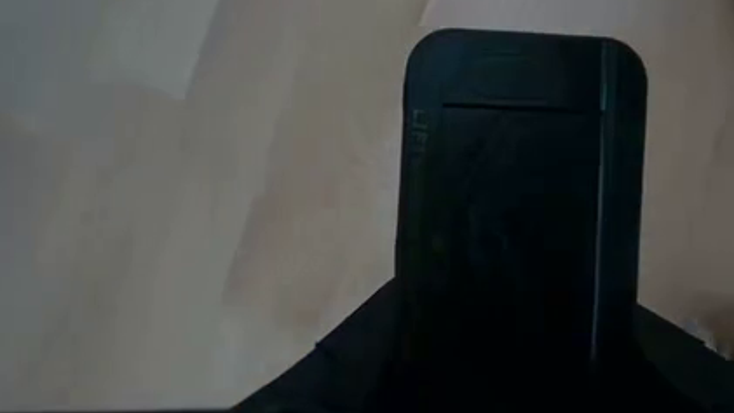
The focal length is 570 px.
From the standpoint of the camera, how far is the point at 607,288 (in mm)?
77

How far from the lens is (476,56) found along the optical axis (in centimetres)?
8.0

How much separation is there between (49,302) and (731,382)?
27.2 centimetres

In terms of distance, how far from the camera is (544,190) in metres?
0.08

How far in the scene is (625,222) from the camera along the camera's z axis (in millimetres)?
77

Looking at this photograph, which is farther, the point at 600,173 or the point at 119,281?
the point at 119,281

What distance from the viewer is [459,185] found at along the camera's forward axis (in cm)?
7.9

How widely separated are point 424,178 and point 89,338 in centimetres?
22.8

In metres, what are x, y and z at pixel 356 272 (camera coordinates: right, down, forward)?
(-0.003, 0.028, 0.239)

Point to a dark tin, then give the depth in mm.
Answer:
(520, 251), 78 mm

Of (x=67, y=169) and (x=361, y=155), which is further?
(x=67, y=169)

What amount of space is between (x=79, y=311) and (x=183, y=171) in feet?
0.25

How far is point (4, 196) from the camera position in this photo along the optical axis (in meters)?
0.27

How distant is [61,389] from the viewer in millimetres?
262

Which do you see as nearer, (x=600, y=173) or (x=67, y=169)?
(x=600, y=173)

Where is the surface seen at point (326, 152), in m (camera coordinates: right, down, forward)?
(-0.016, -0.023, 0.243)

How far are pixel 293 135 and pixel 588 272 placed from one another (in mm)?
184

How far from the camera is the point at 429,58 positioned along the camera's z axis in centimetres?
8.1
